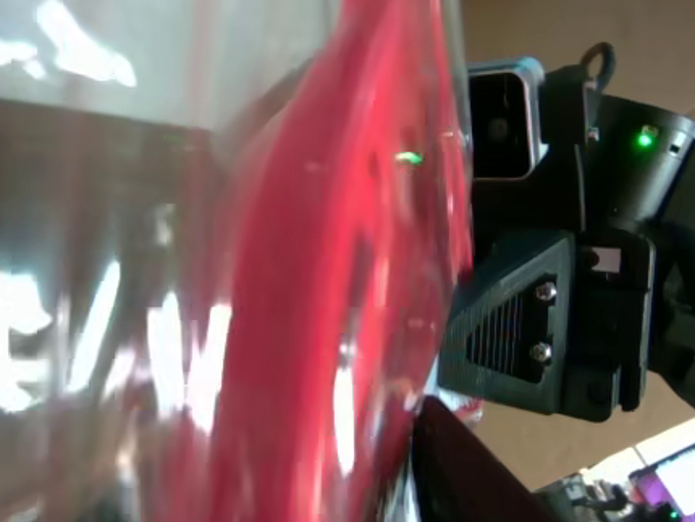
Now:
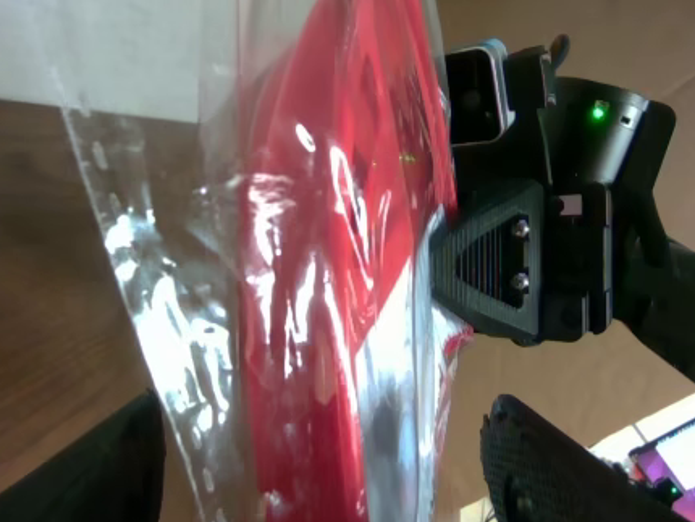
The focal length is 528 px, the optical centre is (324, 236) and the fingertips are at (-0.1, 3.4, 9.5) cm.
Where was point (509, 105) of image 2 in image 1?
[542, 137]
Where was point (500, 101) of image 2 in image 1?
[531, 132]
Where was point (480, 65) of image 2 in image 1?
[511, 90]
